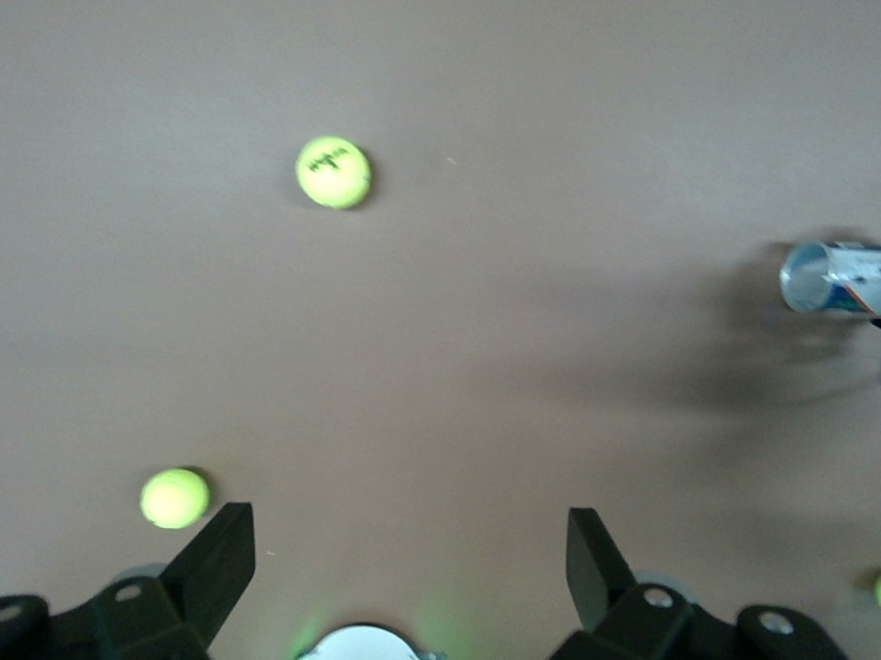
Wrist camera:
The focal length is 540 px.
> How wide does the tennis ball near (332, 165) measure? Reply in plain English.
7.1 cm wide.
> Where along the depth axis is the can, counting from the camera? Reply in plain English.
It's roughly 55.8 cm from the lens.
